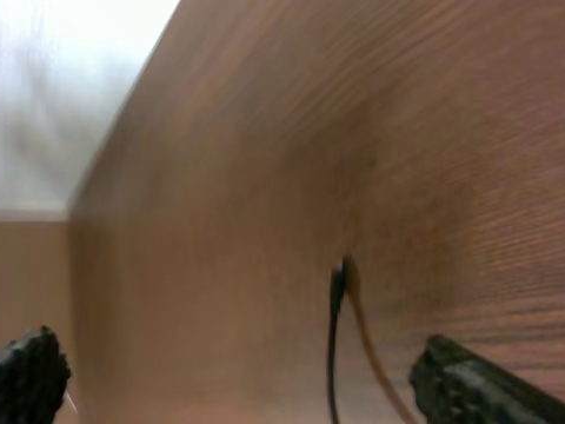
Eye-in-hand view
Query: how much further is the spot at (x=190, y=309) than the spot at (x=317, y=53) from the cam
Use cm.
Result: 12.3 centimetres.
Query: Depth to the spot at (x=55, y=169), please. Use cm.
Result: 70.6 centimetres.
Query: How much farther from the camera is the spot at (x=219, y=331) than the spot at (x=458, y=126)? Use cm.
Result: 15.1 centimetres.
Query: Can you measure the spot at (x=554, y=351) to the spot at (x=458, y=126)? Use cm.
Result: 10.5 centimetres.
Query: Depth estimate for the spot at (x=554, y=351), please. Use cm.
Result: 16.3 centimetres.
